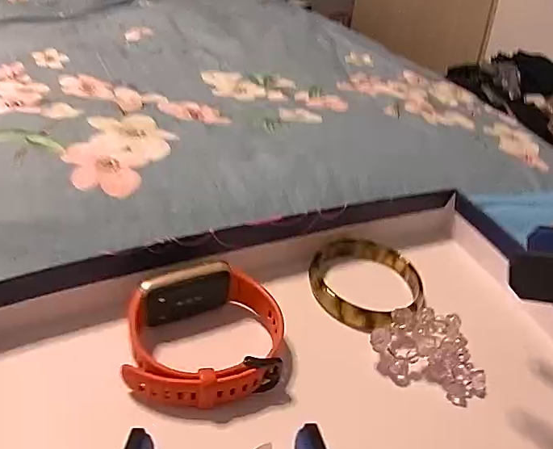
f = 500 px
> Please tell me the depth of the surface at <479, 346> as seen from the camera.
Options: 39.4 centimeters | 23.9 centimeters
23.9 centimeters
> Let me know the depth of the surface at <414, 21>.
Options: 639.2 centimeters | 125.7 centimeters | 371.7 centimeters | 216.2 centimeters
216.2 centimeters
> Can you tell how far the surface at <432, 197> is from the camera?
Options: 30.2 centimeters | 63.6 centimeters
30.2 centimeters
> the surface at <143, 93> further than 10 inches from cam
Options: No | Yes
Yes
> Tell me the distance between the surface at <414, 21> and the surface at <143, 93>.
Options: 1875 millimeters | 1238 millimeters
1875 millimeters
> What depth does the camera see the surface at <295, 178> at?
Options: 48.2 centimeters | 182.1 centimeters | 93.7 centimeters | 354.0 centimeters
48.2 centimeters
